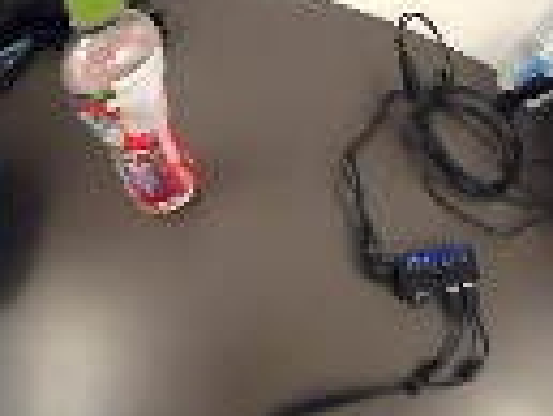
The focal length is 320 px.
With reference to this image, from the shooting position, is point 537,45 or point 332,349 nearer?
point 332,349

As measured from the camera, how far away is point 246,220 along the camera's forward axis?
31.6 centimetres

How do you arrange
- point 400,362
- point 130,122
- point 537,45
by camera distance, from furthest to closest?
point 537,45 > point 400,362 > point 130,122

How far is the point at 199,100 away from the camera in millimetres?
379

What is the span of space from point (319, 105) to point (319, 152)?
6.6cm

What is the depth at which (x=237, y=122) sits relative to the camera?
365 mm

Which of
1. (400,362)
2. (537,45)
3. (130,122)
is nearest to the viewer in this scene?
(130,122)

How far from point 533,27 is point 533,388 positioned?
1.624 feet

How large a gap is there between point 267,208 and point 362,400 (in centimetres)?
19.7

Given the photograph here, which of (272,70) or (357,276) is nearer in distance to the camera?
(357,276)

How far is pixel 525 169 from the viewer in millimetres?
343

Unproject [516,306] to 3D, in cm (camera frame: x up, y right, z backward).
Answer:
(-10.7, 25.2, -27.1)

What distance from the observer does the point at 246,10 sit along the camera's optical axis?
0.455 m

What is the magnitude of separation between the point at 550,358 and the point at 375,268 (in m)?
0.236

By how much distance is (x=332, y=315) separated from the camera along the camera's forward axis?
0.910ft

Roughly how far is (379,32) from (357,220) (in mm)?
314

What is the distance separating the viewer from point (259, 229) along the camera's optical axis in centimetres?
31.3

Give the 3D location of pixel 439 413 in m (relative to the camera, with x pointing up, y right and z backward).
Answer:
(-0.191, 0.136, -0.233)

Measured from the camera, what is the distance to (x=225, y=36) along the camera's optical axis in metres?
0.428

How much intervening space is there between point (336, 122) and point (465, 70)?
24.2cm

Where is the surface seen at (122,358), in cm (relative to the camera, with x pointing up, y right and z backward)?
(-12.1, -14.2, -26.5)

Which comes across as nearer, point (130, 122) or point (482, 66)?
point (130, 122)

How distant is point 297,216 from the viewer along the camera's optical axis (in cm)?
31.8
